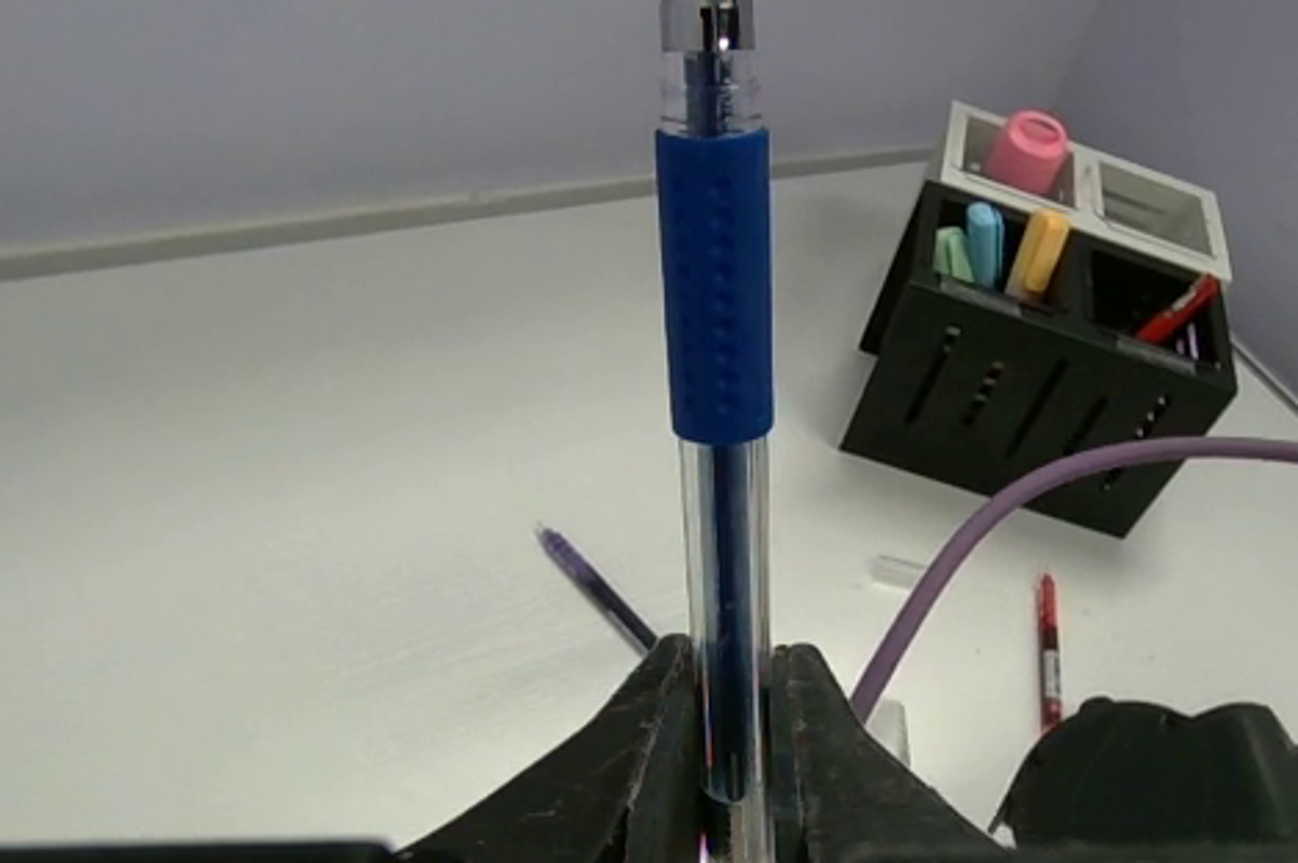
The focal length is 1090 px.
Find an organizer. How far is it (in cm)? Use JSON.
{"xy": [997, 391], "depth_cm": 59.5}
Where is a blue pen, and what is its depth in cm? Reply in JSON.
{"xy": [712, 280], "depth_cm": 9.9}
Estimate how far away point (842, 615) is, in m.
0.571
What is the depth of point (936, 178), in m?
0.635
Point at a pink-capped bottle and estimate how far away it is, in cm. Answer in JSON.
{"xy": [1025, 147], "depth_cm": 63.9}
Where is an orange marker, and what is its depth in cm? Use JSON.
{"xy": [1041, 247], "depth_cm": 60.4}
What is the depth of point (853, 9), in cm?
79.1
